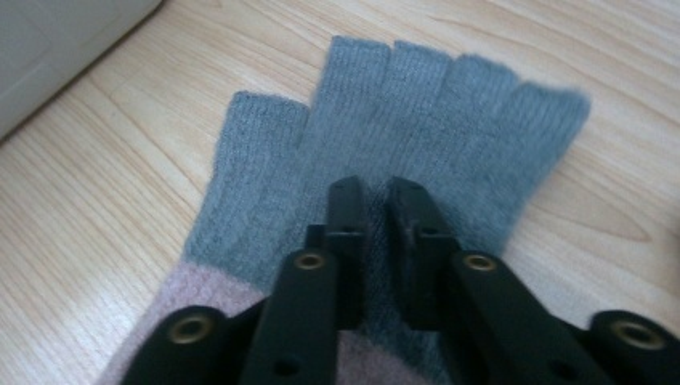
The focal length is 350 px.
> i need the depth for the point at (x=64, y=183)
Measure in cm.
Roughly 12.6 cm from the viewpoint.
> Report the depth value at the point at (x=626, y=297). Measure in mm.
Looks like 107 mm.
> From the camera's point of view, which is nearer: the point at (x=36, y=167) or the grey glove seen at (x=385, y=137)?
Pretty sure it's the grey glove seen at (x=385, y=137).
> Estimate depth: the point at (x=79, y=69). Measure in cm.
The depth is 14.0 cm.
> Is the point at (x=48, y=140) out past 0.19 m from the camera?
No.
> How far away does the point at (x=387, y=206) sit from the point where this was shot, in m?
Looks like 0.096 m.
